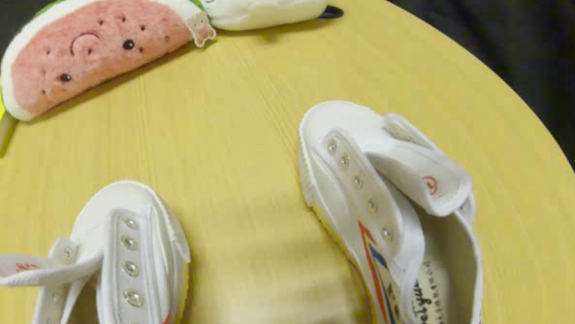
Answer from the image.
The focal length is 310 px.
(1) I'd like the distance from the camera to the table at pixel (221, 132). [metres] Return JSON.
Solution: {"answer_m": 0.285}
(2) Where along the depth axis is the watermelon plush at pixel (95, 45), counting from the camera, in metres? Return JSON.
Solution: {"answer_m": 0.287}
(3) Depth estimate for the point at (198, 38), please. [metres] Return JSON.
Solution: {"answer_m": 0.361}
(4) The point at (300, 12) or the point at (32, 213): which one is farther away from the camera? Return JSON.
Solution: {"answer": "point at (300, 12)"}
